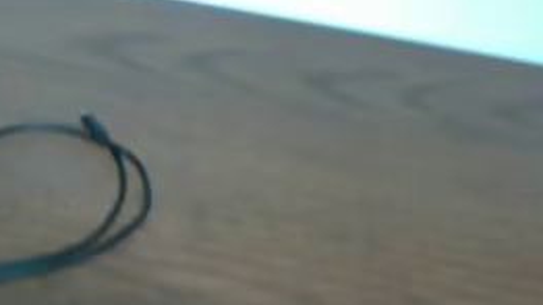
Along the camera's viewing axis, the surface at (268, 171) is 20.8 in out.
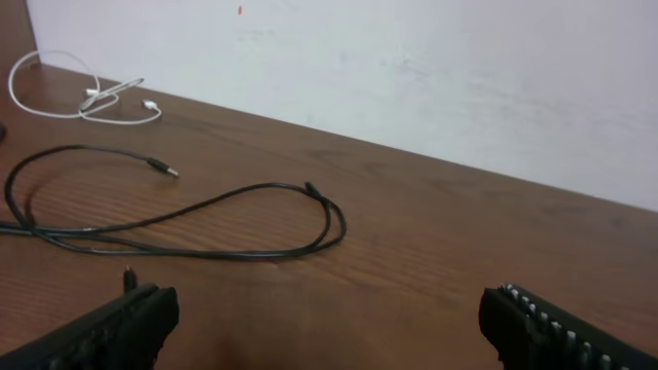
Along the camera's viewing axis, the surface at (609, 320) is 14.1 in out.
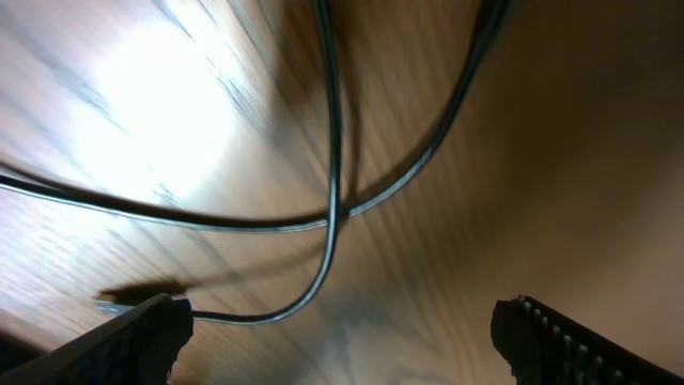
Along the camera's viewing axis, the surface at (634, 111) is 5.6 in out.
